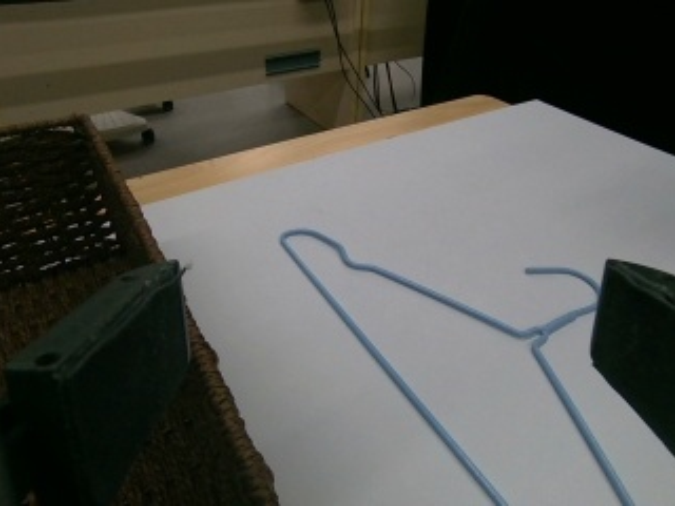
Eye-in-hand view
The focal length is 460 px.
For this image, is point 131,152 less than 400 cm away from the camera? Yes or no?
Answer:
Yes
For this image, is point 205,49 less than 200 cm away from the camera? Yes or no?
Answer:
Yes
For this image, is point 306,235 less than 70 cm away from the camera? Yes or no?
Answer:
Yes
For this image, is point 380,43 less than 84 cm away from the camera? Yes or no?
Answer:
No
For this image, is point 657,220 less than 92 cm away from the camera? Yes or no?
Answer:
Yes
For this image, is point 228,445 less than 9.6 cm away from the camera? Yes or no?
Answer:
No
